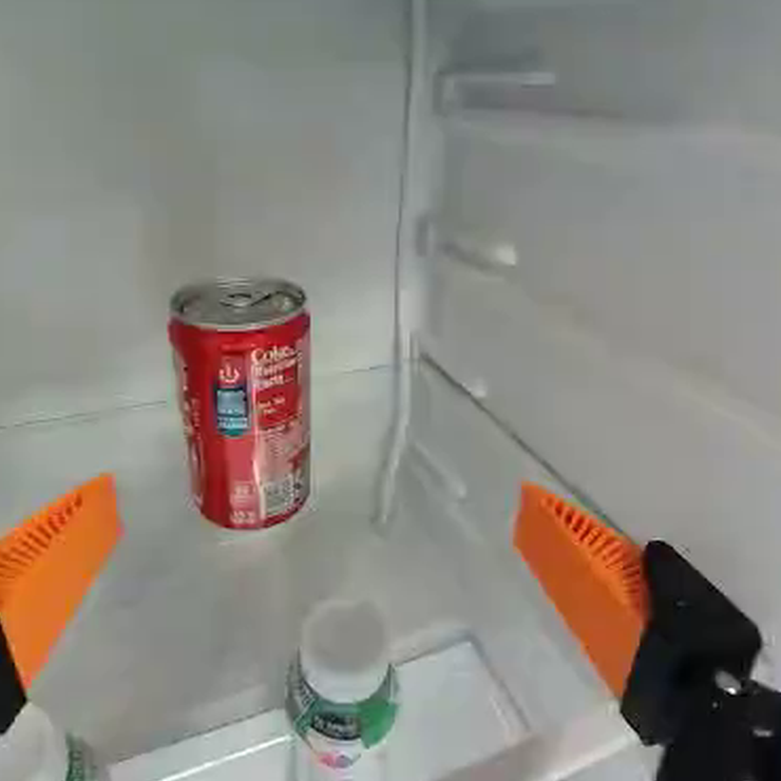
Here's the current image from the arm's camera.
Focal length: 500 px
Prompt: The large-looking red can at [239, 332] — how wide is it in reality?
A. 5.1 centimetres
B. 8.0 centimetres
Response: A

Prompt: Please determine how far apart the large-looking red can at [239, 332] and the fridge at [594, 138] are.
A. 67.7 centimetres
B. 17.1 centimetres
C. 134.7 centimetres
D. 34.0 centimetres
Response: B

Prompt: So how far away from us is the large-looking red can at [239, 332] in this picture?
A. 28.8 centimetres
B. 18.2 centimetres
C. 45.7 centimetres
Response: B

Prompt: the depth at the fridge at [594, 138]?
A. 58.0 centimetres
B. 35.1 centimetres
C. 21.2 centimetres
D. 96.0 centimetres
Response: C

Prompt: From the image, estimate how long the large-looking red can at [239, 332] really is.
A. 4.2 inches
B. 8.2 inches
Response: A

